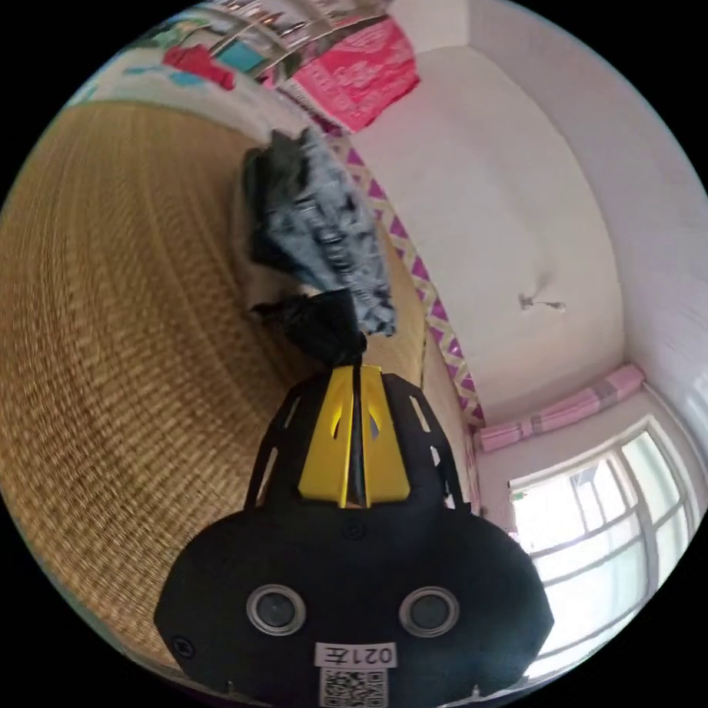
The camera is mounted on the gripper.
Find the distance between point [516, 363] and the camera.
=> roughly 2687 mm
In this image, is point [270, 377] over 200 mm away from the camera? Return a boolean.
=> true
Point [204, 248] is how far from the camera?
=> roughly 343 mm
Which would the camera see as farther away: point [177, 354] or point [474, 380]?
=> point [474, 380]
Camera-to-point [457, 264] range?
=> roughly 2448 mm
How far would I have to move to get from point [204, 248] to point [516, 363] in a straight line?
=> roughly 3599 mm
